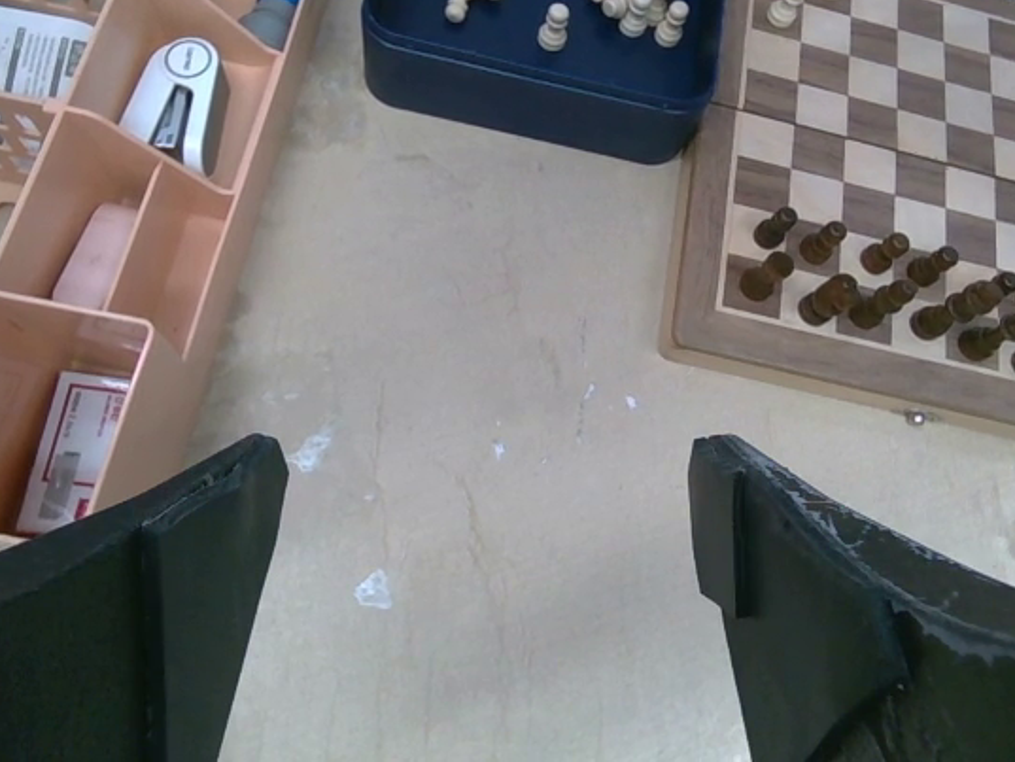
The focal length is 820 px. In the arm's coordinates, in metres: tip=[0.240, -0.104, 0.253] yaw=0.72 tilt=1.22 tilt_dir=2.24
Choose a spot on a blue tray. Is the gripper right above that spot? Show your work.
Blue tray: at (613, 95)
Spot straight below the gripper: (439, 570)
Offset right in the image: about 0.073 m
Offset up in the image: about 0.224 m
Image right, in the arm's axes = (cos(yaw), sin(yaw)) = (cos(0.72), sin(0.72)) = (0.752, 0.659)
Image up, in the arm's axes = (-sin(yaw), cos(yaw)) = (-0.659, 0.752)
Move = offset right * image right + offset up * image up = 0.073 * (0.752, 0.659) + 0.224 * (-0.659, 0.752) = (-0.093, 0.217) m
New position = tip + move = (0.240, -0.104) + (-0.093, 0.217) = (0.147, 0.113) m
Length of the move = sqrt((-0.093)^2 + 0.217^2) = 0.236 m
Lined up (within 0.02 m)? 0.236 >= 0.02, so no
